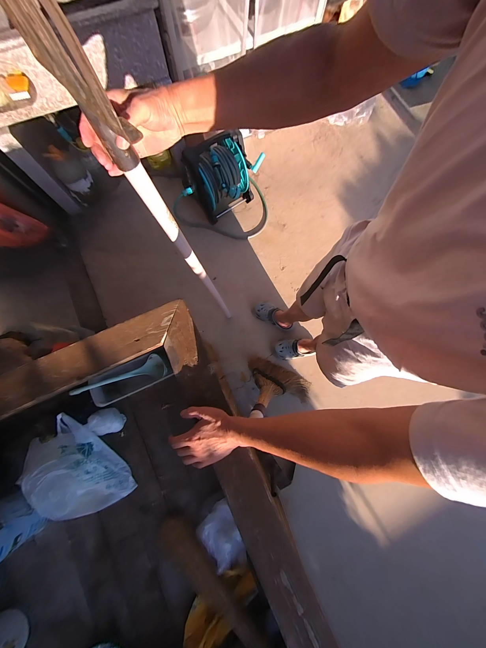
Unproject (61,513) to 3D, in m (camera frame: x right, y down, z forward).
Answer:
(-0.436, 0.455, 0.533)

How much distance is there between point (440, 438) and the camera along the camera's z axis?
0.611 ft

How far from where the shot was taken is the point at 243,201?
136.5 cm

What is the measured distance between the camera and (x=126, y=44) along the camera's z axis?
85.5 cm

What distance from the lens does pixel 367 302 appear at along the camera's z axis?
0.31 m

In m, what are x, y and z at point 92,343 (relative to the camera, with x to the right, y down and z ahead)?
(-0.323, 0.043, 0.478)

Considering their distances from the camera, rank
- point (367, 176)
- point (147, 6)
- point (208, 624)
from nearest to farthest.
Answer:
point (208, 624) < point (147, 6) < point (367, 176)

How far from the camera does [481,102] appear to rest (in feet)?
0.53

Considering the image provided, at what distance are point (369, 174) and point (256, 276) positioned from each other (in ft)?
3.29

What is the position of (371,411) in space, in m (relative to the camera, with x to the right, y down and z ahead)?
(0.154, 0.104, 0.265)

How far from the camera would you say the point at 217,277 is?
1293 millimetres

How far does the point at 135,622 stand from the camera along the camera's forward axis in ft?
1.76

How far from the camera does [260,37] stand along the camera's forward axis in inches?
41.98

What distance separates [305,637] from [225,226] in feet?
4.87

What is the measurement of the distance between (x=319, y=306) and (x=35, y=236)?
4.469 ft

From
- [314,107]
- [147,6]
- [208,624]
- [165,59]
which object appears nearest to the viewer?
[314,107]

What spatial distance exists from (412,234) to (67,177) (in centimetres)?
164.5

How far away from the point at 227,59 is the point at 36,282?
1583 mm

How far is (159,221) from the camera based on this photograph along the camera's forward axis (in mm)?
493

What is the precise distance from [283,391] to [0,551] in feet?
2.90

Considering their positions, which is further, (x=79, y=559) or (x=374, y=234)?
(x=79, y=559)

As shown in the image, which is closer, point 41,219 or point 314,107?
point 314,107

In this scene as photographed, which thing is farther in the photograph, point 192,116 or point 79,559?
point 79,559
